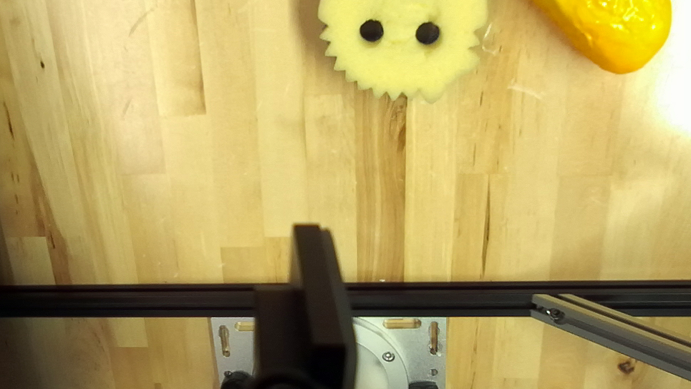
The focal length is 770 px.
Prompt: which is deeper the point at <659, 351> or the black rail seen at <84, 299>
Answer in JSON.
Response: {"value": "black rail seen at <84, 299>"}

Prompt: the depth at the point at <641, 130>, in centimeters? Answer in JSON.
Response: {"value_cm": 55.4}

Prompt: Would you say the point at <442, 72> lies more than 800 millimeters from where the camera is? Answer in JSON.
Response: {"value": false}

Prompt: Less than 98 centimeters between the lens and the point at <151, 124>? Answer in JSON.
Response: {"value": true}

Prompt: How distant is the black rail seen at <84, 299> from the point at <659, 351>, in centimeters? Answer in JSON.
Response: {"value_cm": 41.4}

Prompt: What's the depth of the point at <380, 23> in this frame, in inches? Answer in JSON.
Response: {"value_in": 19.8}

